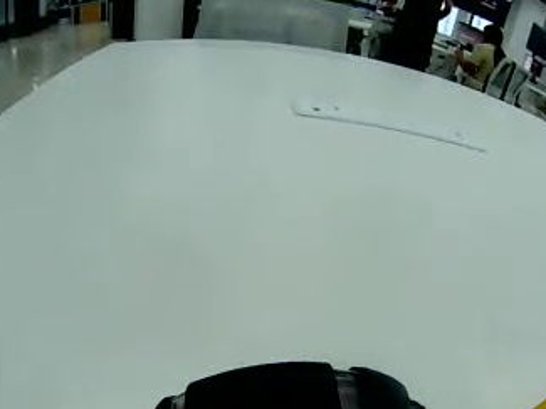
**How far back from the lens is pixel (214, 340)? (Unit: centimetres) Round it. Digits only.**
17

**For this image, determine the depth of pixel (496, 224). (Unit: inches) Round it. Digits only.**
12

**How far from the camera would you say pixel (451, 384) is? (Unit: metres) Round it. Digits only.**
0.16

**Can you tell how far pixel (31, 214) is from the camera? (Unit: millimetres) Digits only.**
236

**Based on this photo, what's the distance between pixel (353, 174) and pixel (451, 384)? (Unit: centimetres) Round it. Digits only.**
22

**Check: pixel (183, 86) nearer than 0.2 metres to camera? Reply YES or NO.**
NO

